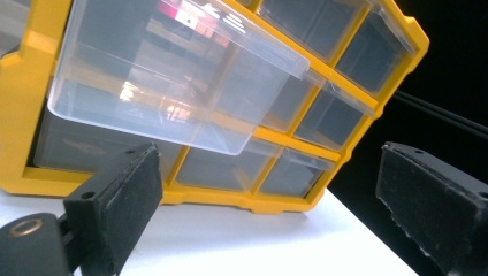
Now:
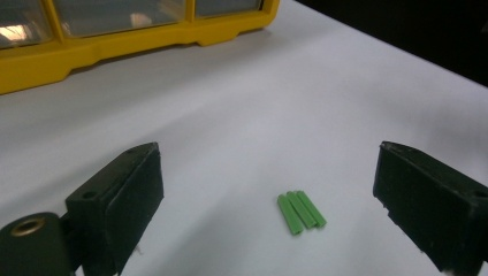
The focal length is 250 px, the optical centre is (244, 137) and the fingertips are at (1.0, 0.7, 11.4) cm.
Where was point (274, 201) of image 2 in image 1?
out of view
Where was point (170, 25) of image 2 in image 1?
[238, 193]
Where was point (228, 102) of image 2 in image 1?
out of view
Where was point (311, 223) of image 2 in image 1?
out of view
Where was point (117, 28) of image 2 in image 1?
[205, 184]
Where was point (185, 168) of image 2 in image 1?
out of view
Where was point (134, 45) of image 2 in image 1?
[209, 199]
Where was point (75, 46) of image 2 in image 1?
[174, 189]
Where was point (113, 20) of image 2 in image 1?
[206, 179]
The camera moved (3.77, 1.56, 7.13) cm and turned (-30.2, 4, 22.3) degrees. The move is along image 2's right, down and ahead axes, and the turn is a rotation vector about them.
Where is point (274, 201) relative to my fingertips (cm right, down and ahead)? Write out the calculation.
Match in image 1: out of view, so can't triangulate
Depth by eye ≈ 16.0 cm
Right of the camera = (x - centre x) · depth / focal length = (274 - 244) · 16.0 / 250 = 1.9 cm
Down from the camera = (y - centre y) · depth / focal length = (201 - 137) · 16.0 / 250 = 4.1 cm
Offset = (right, down, depth) - fingertips = (1.9, 4.1, 16.0) - (1.0, 0.7, 11.4) = (0.9, 3.4, 4.6) cm
If I closed now, would that point be between the fingertips? no
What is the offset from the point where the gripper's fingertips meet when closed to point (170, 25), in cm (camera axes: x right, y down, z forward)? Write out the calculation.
Match in image 1: (238, 193)
Lens distortion: small
Without the rotation = (238, 193) rotated by (30.2, -4, -22.3) degrees = (216, 63)
Disparity in x = 216 - 170 = 46 px
Pixels from centre = 216 - 244 = -28 px
Depth = (focal length · move right - pixels from centre · move ahead) / disparity = (250 · 3.77 - (-28) · 7.13) / 46 = (942.5 - (-199.64)) / 46 = 1142.14 / 46 = 24.8 cm
Right of the camera = (x - centre x) · depth / focal length = (170 - 244) · 24.8 / 250 = -7.3 cm
Down from the camera = (y - centre y) · depth / focal length = (25 - 137) · 24.8 / 250 = -11.1 cm
Offset = (right, down, depth) - fingertips = (-7.3, -11.1, 24.8) - (1.0, 0.7, 11.4) = (-8.3, -11.8, 13.4) cm
If I closed now, would that point be between the fingertips? no
